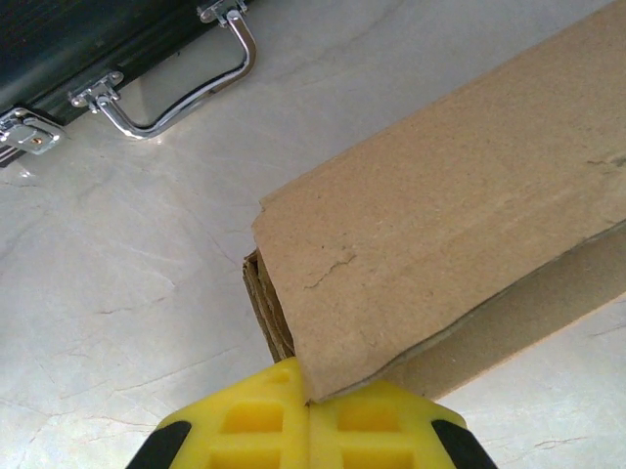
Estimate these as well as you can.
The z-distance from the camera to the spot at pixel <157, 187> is 259 millimetres.
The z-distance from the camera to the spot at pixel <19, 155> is 253 millimetres.
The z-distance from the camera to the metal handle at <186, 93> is 259 millimetres.
